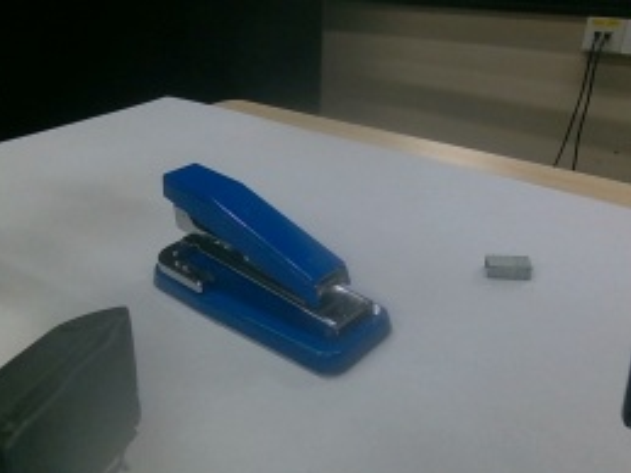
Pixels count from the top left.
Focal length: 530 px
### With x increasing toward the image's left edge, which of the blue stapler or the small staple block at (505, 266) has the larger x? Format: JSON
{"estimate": "the blue stapler"}

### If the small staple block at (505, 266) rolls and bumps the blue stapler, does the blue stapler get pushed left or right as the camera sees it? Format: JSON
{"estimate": "left"}

